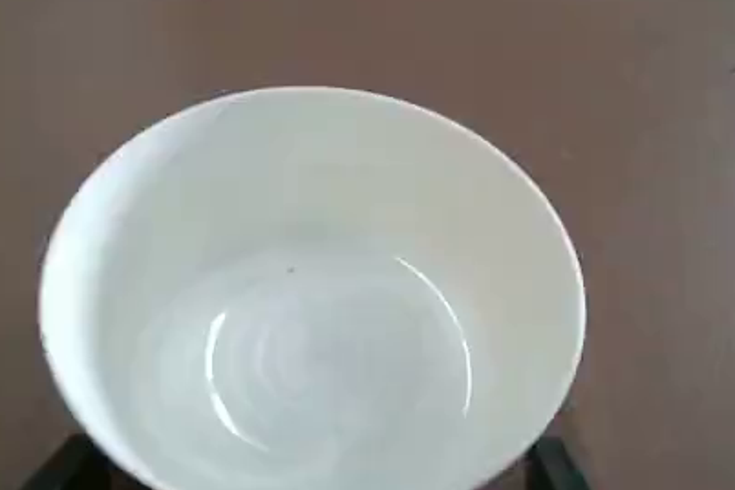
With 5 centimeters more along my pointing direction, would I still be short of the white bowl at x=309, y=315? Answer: no
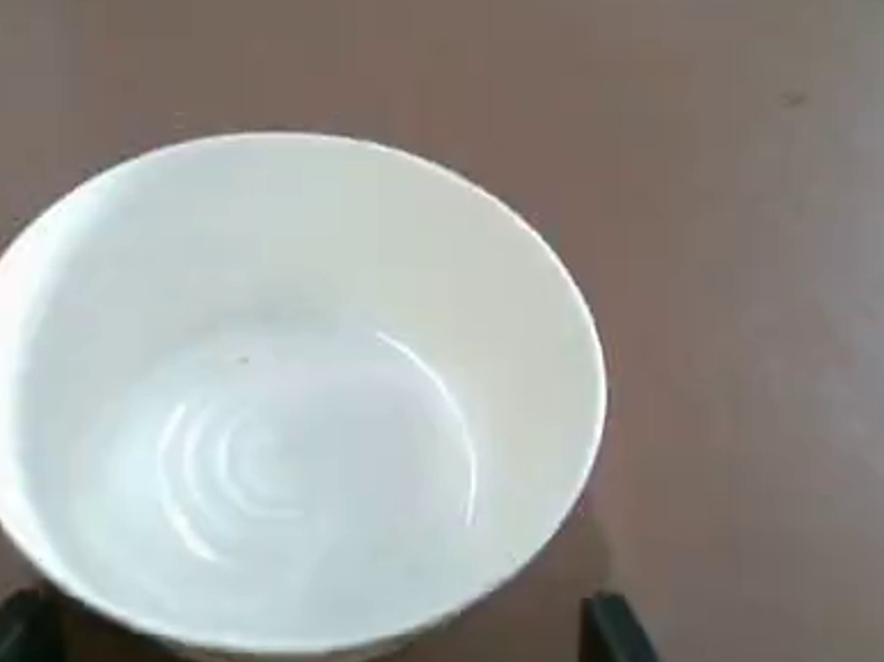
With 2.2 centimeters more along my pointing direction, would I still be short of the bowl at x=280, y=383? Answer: yes
